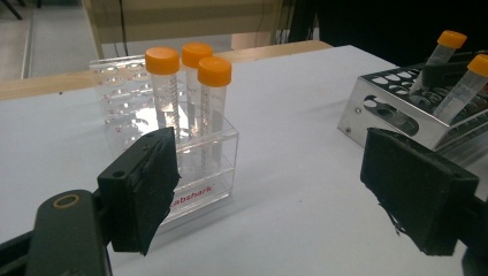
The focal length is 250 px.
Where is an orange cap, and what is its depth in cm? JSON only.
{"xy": [161, 55], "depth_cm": 15.4}
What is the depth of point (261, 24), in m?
1.70
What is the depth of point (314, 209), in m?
0.22
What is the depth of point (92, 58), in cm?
193.7
